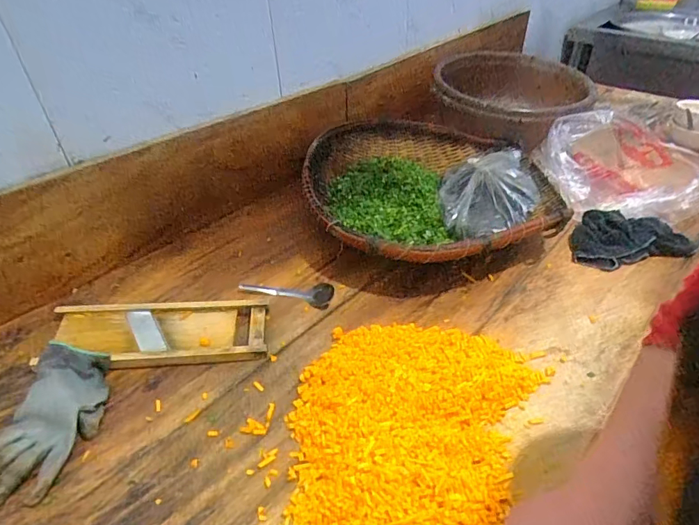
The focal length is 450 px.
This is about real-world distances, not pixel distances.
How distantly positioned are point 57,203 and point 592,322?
0.80m

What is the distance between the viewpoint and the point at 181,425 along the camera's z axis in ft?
1.86

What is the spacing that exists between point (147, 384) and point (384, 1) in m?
1.06

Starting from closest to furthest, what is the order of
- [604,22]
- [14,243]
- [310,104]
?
[14,243] → [310,104] → [604,22]

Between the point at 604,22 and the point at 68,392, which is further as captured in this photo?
the point at 604,22

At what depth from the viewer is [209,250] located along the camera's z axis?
81.1 cm

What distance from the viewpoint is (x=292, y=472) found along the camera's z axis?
0.51m

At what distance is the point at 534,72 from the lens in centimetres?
119.1

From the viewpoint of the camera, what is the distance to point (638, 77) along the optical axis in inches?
74.19

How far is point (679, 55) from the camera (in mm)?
1893

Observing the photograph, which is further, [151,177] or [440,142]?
[440,142]

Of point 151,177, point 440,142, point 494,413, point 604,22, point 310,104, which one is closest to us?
point 494,413

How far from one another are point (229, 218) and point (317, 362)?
1.324 feet

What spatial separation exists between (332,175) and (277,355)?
451mm

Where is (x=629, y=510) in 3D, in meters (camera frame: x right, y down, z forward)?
(0.190, 0.168, 0.301)

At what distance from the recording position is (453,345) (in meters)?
0.62

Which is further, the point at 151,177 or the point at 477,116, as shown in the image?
the point at 477,116

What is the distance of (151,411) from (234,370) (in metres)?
0.11

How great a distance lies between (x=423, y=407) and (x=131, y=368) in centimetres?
39.5

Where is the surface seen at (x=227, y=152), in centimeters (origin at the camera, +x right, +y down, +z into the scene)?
(-22.7, -20.5, 83.8)

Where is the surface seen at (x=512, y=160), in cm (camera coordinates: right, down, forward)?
(28.3, -17.6, 76.9)

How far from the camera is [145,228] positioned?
76.2 centimetres

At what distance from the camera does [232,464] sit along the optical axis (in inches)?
20.57
